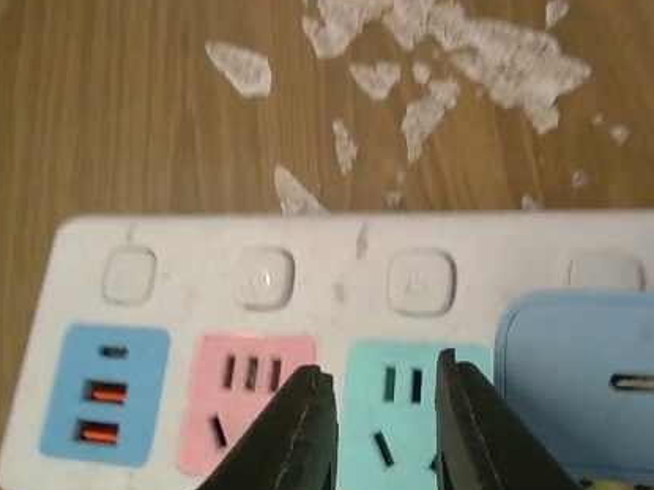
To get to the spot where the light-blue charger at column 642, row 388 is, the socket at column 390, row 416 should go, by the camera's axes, 0.04 m right, 0.02 m up and 0.05 m back.
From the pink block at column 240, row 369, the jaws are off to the right as seen in the photo.
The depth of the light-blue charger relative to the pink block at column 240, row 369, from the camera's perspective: closer.
